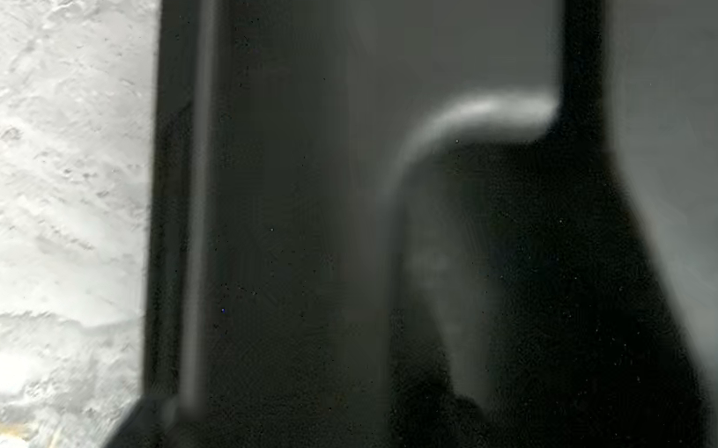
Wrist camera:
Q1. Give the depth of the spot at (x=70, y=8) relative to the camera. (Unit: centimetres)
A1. About 23.8 centimetres.

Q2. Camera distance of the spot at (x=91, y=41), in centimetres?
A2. About 24.1 centimetres.

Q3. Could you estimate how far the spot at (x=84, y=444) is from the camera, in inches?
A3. About 10.4 inches.

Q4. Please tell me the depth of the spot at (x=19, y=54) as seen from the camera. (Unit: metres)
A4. About 0.236 metres.

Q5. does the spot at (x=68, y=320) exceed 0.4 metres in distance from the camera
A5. No.

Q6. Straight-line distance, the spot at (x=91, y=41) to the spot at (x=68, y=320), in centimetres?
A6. About 11.3 centimetres.

